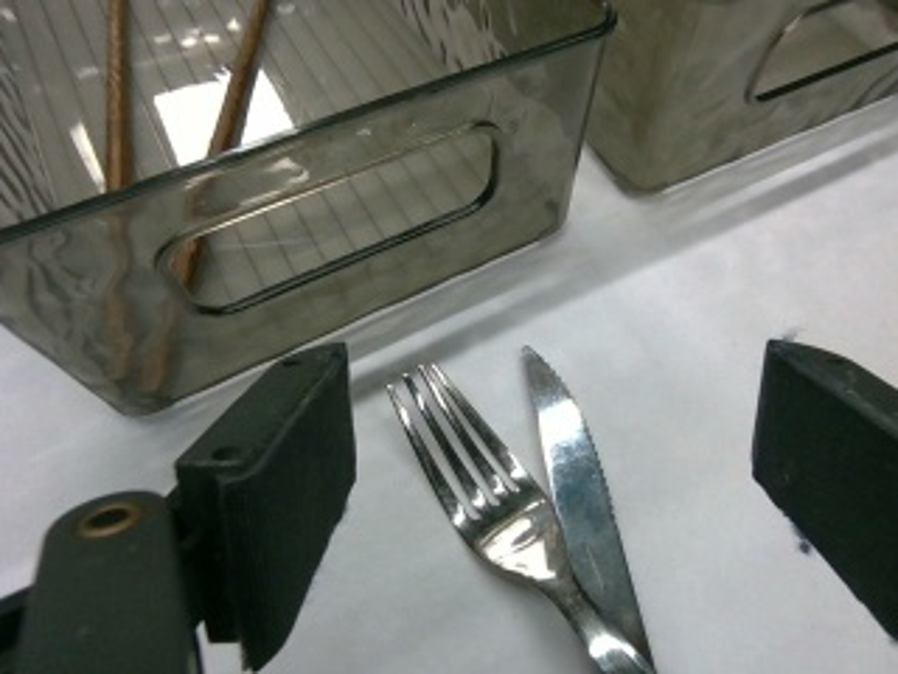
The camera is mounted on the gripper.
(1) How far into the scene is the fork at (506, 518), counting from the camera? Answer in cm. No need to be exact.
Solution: Close to 16 centimeters.
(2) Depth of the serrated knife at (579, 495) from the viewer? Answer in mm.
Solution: Close to 163 millimeters.
